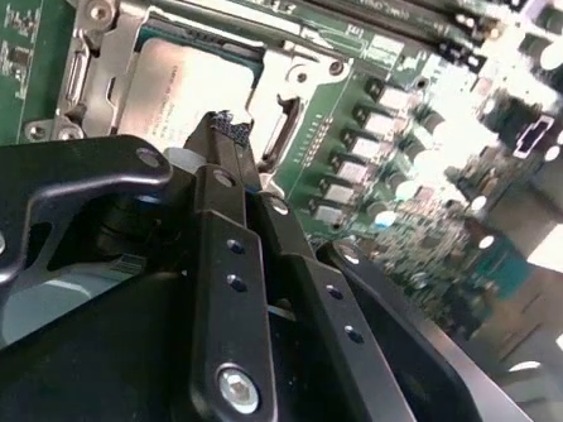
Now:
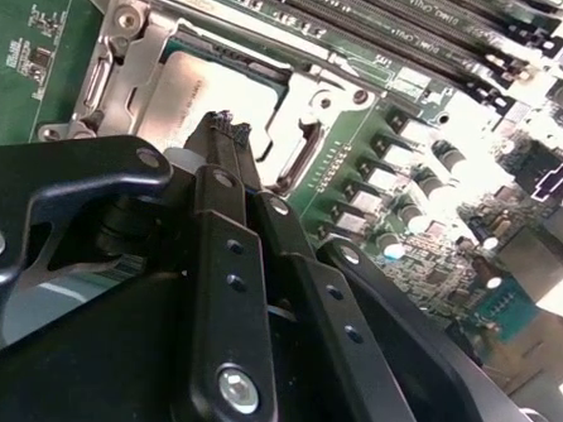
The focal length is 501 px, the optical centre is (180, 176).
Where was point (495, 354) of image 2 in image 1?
[494, 313]
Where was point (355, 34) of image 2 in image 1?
[325, 7]
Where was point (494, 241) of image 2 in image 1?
[482, 201]
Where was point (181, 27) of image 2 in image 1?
[152, 14]
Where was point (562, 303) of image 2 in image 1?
[554, 258]
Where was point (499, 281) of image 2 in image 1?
[491, 240]
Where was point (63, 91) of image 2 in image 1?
[45, 88]
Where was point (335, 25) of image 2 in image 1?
[304, 0]
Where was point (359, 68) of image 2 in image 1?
[331, 40]
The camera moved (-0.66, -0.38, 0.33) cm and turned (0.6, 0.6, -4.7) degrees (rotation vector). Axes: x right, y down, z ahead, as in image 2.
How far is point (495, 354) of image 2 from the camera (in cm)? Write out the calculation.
Same point in image 1: (494, 313)
Lens distortion: small
Corrected for the turn = (494, 313) rotated by (-0.6, -0.6, 4.7) degrees = (475, 343)
Parallax in x = 475 - 495 = -20 px
Pixels from centre = 475 - 180 = 295 px
Depth = (focal length * move right - pixels from centre * move ahead) / parallax = (501 * (-0.66) - 295 * 0.33) / (-20) = (-330.66 - 97.35) / (-20) = -428.01 / (-20) = 21.4 cm
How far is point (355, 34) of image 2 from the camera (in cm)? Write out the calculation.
Same point in image 1: (325, 7)
Lens distortion: small
Corrected for the turn = (325, 7) rotated by (-0.6, -0.6, 4.7) degrees = (332, 25)
Parallax in x = 332 - 355 = -23 px
Pixels from centre = 332 - 180 = 152 px
Depth = (focal length * move right - pixels from centre * move ahead) / parallax = (501 * (-0.66) - 152 * 0.33) / (-23) = (-330.66 - 50.16) / (-23) = -380.82 / (-23) = 16.6 cm
